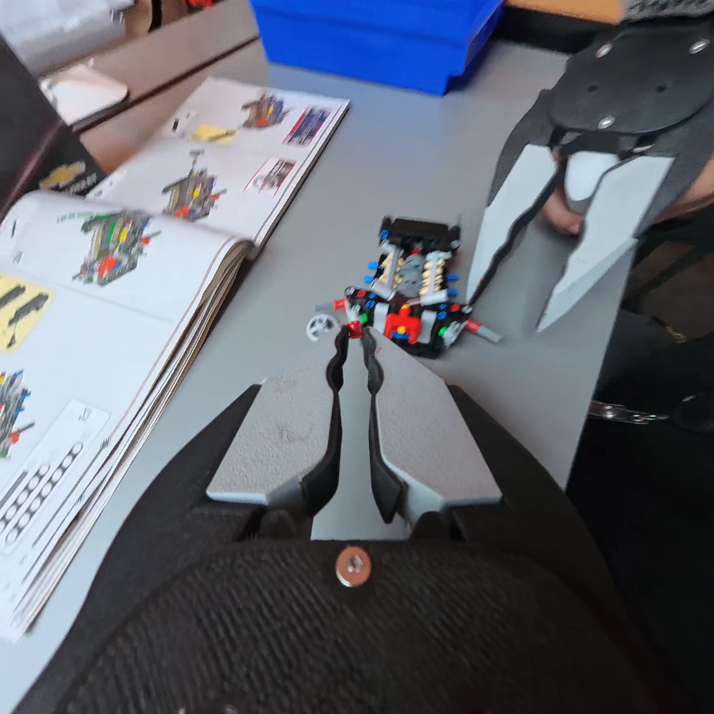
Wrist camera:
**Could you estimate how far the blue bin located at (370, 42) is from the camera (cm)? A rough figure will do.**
36cm.

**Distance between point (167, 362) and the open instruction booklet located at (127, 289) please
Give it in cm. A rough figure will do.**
7cm.

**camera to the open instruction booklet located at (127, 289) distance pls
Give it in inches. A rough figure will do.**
9in.

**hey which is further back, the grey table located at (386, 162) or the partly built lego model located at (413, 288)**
The grey table.

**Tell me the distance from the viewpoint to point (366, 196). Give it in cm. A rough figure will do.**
29cm.

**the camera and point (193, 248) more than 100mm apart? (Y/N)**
Y.

